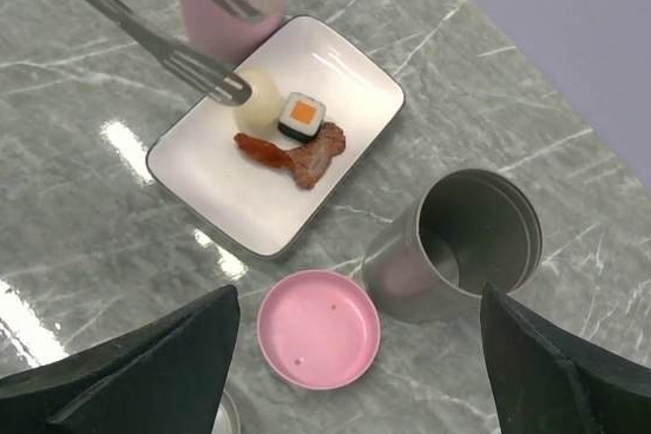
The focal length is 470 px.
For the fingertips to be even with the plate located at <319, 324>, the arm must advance 13.9 cm.
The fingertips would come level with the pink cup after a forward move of 37.3 cm.
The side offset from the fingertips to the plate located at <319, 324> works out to 4.7 cm to the left.
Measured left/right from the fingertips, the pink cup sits 14.5 cm to the left.
